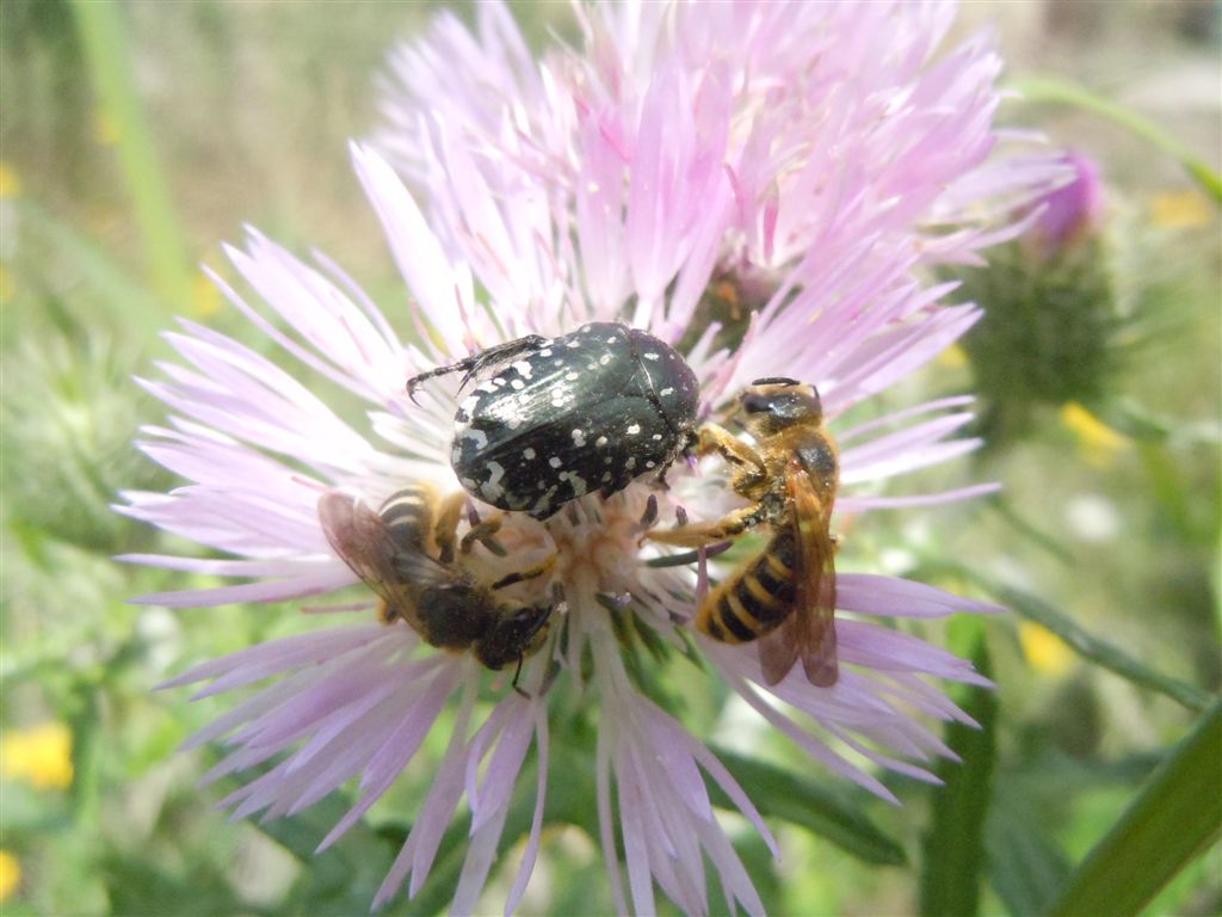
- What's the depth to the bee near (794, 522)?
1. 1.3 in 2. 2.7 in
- 2
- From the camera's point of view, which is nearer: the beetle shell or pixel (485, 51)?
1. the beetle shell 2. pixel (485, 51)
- 1
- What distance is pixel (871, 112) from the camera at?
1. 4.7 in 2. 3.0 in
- 2
